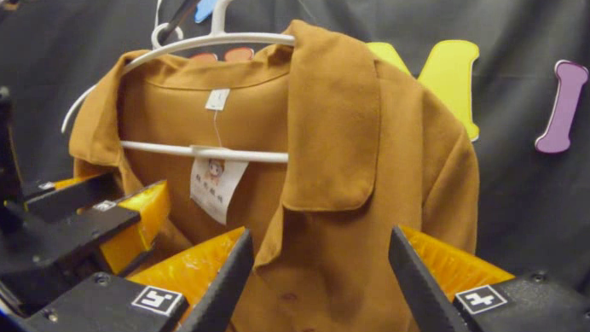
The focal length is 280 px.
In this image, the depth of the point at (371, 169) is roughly 16.5 cm.
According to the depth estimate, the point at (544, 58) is 44.1 cm from the camera.
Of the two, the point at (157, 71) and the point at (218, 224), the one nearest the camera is the point at (157, 71).
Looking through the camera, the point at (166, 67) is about 22.2 cm away.
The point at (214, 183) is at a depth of 23.1 cm.
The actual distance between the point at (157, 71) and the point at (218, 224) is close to 17.5 cm.
